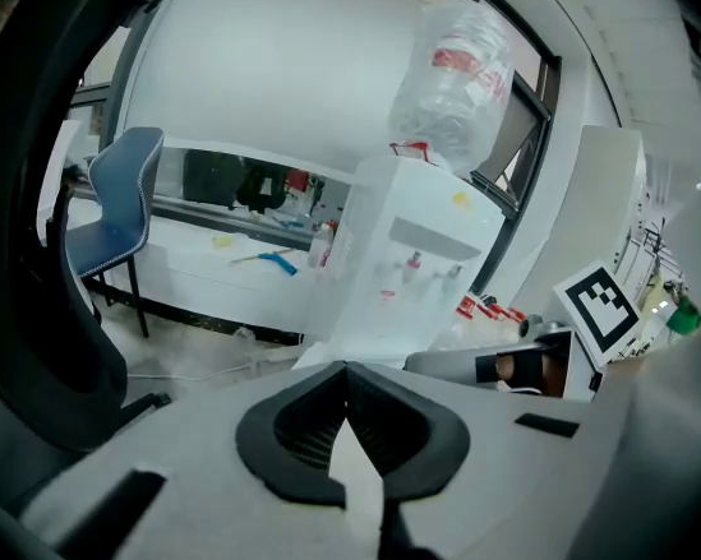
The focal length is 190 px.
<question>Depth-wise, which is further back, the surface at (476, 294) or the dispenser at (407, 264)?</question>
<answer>the surface at (476, 294)</answer>
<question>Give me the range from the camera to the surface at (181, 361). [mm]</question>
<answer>about 601 millimeters</answer>
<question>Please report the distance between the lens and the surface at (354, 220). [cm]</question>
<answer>about 43.1 centimeters</answer>
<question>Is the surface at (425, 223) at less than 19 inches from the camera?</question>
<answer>yes</answer>
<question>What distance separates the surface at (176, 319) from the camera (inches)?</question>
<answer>about 28.4 inches</answer>
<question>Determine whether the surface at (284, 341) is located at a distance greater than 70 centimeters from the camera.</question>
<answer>yes</answer>
